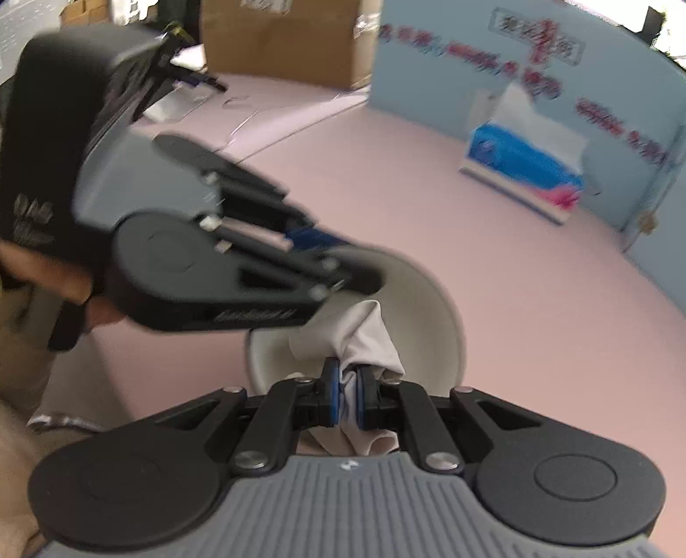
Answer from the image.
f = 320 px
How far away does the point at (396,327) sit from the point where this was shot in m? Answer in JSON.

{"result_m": 0.184}

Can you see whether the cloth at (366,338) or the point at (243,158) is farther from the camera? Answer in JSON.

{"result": "point at (243,158)"}

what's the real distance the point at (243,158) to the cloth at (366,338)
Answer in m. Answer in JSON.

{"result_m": 0.312}

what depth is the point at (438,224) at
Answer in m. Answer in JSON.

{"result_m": 0.312}

